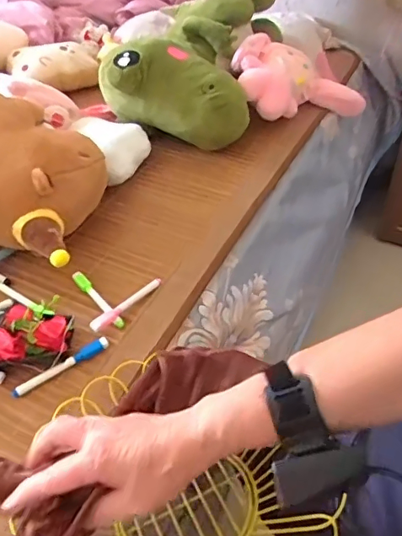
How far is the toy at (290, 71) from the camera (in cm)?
106.9
